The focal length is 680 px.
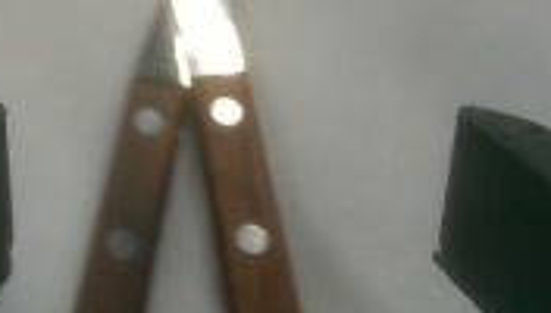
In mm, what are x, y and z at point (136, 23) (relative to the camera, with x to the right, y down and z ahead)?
(-34, -32, 161)

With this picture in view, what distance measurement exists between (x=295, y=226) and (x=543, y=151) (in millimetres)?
72

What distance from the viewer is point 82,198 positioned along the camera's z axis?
5.93 inches

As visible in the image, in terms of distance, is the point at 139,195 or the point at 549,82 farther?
the point at 549,82

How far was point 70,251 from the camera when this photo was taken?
0.485 feet

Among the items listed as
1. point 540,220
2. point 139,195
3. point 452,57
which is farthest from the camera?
point 452,57

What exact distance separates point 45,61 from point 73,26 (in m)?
0.011

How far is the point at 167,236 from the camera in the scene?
0.151 metres

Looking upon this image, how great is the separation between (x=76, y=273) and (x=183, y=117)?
0.042m

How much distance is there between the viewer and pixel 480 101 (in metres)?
0.164

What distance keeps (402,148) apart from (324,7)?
0.125ft

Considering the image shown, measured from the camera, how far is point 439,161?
160 mm

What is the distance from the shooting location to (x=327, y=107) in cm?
16.0

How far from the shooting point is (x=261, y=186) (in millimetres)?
147

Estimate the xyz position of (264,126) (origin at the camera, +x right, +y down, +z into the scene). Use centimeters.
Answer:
(-0.3, -0.7, 15.8)

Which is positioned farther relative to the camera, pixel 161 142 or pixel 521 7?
pixel 521 7

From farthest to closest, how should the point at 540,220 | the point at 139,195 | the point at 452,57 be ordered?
the point at 452,57, the point at 139,195, the point at 540,220

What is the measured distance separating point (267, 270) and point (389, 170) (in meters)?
0.038

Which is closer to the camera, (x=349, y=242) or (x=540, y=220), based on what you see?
(x=540, y=220)

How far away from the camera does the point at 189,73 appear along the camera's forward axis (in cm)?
15.7

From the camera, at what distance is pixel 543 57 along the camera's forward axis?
0.551 ft

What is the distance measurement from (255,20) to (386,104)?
3.7cm

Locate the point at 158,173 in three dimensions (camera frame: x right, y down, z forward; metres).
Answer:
(-0.026, 0.004, 0.147)
